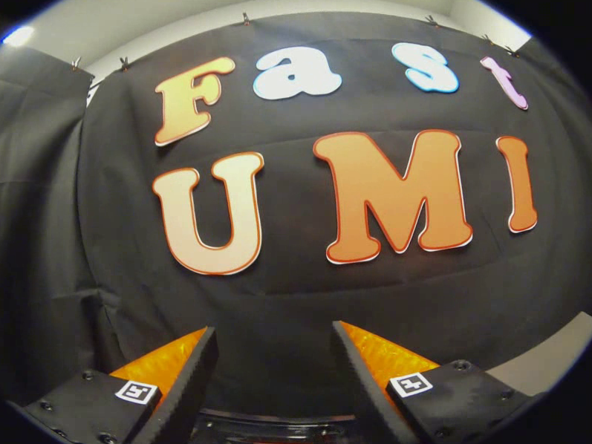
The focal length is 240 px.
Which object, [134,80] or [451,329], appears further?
[134,80]

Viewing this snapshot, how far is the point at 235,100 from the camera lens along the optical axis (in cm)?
61.3

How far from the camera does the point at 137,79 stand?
0.692 metres

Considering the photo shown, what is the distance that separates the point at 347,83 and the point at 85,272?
1032 millimetres

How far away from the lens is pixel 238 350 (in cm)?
56.7

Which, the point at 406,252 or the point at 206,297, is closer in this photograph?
the point at 406,252

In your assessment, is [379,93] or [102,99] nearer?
[379,93]

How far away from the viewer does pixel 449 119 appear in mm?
526

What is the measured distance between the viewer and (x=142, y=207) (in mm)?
631

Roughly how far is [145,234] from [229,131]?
0.424 meters

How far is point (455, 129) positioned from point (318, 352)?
77.3 cm

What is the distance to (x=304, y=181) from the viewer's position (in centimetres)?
55.8

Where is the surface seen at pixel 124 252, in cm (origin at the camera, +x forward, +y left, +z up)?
(61.7, 53.1, -10.6)

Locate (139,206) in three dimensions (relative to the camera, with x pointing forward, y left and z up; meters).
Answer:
(0.632, 0.474, 0.062)

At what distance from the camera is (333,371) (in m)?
0.520

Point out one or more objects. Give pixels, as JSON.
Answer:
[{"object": "bright lamp", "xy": [18, 36]}, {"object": "washing machine", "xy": [276, 437]}]

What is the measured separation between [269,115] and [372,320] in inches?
25.50

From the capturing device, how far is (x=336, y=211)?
54.1cm
